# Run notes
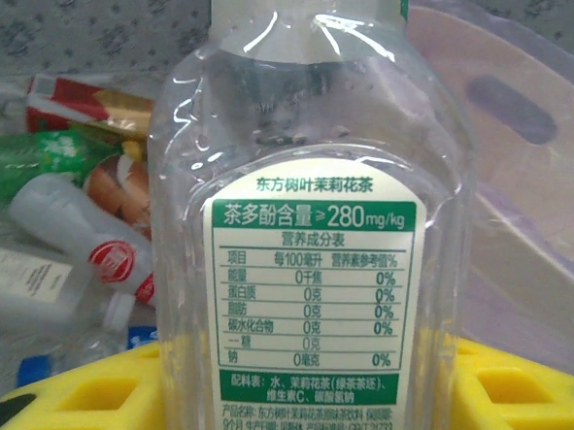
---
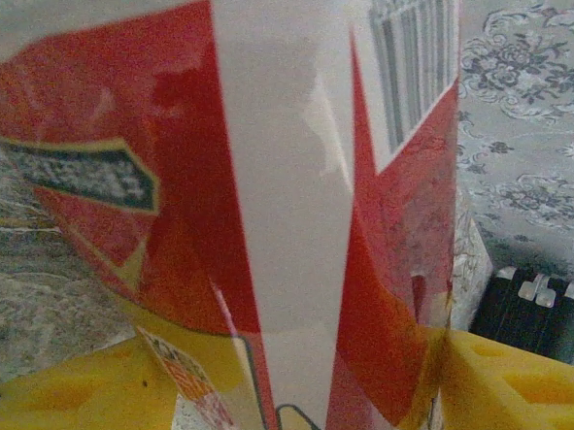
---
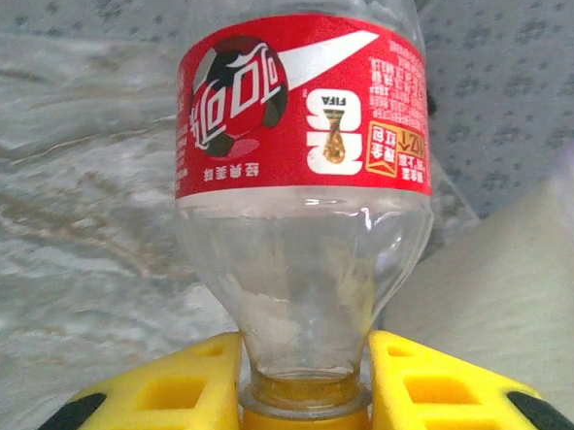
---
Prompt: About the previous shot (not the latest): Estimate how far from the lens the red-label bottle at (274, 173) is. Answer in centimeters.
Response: 4.2 cm.

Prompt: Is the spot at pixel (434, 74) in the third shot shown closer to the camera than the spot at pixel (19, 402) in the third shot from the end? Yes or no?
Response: No.

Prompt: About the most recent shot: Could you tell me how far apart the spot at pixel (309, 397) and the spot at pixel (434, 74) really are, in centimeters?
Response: 79.6 cm.

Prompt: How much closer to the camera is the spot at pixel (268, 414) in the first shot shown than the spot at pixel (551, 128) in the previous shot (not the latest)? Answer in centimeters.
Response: 13.1 cm.

